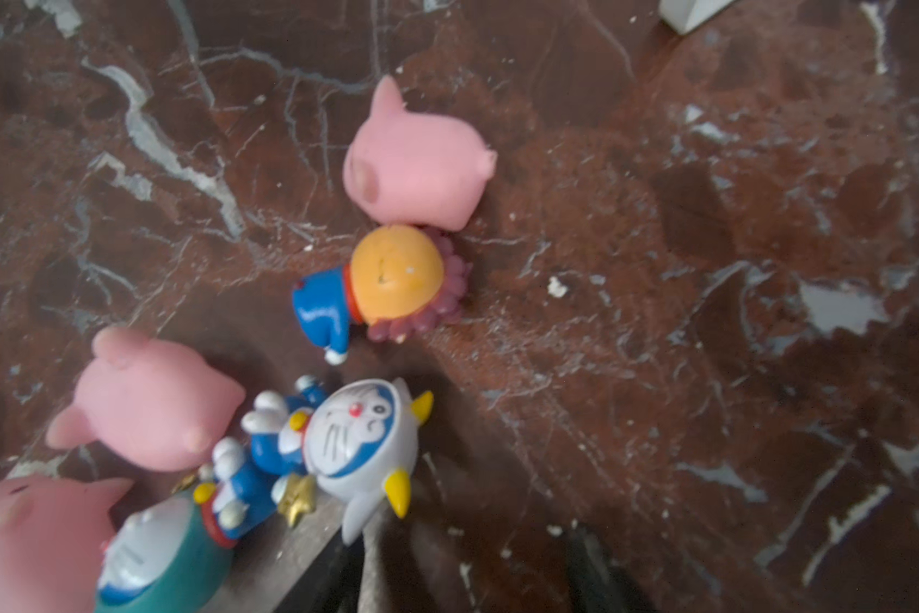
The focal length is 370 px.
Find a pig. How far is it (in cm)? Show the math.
Location: (153, 402)
Endpoints: (80, 376), (213, 445)
Size in pixels = √((213 − 80)² + (445 − 376)²) = 150 px
True size ≈ 4.2 cm
Depth = focal length × true size / size in pixels = 370 × 4.2 / 150 = 10.4 cm
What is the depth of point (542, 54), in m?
0.14
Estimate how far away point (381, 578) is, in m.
0.10
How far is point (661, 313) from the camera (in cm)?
11.0
